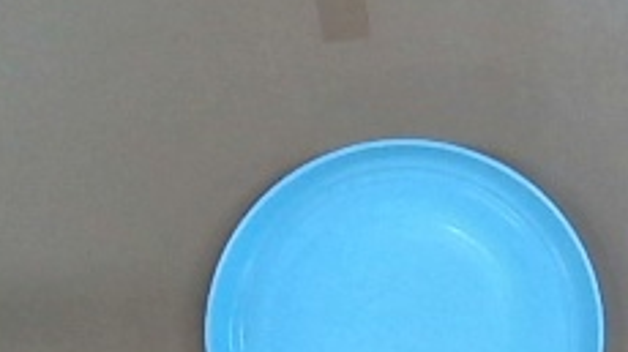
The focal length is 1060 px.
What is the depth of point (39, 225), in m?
0.54
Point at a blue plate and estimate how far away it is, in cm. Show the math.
Pixel: (402, 309)
Endpoints: (206, 334), (602, 334)
Size in pixels = 602 - 206 = 396 px
True size: about 19.8 cm
Depth = focal length * true size / size in pixels = 1060 * 19.8 / 396 = 53.0 cm
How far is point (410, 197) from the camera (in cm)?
53.2
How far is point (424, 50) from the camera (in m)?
0.52
